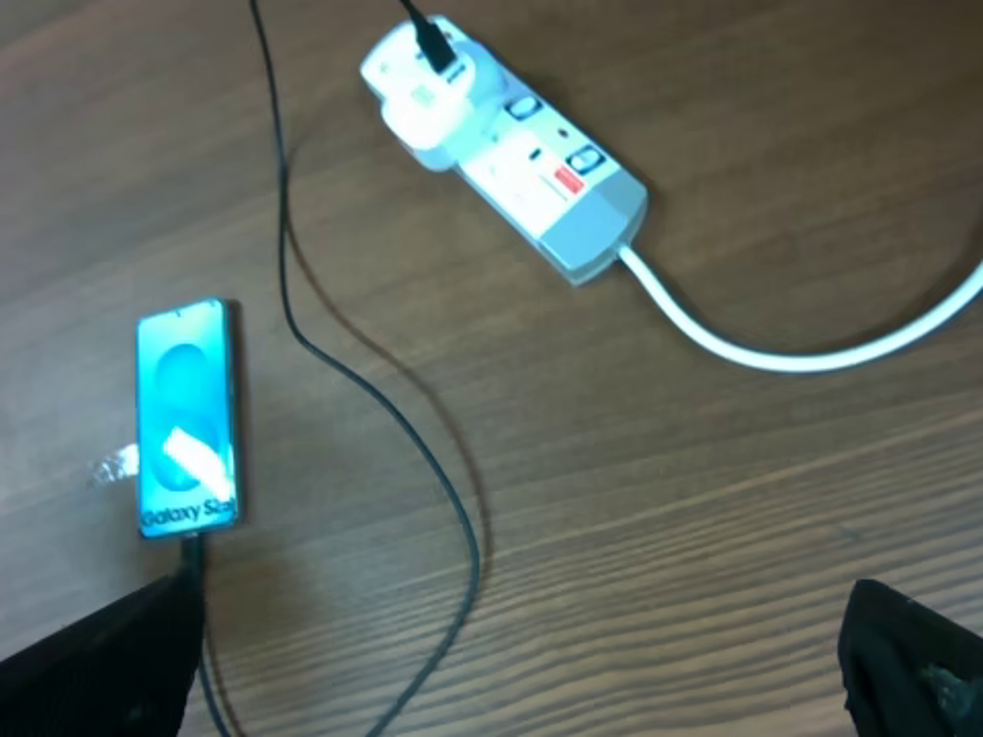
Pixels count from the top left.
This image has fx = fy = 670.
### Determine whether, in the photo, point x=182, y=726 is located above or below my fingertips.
Point x=182, y=726 appears below the fingertips in the photo.

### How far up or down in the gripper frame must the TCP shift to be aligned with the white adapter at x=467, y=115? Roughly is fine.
The gripper's vertical error to the white adapter at x=467, y=115, expressed in its own frame, is 0.04 meters up.

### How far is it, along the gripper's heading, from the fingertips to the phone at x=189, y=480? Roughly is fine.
Counting only the direction the gripper points, the phone at x=189, y=480 is ahead of the jaw tips by 0.26 meters.

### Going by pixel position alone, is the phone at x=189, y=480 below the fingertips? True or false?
False.

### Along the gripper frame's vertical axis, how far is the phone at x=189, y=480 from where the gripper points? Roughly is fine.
In the gripper frame, the vertical correction needed to align with the phone at x=189, y=480 is 0.16 meters down.

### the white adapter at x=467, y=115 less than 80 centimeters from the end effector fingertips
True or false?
True

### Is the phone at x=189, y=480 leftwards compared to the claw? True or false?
True

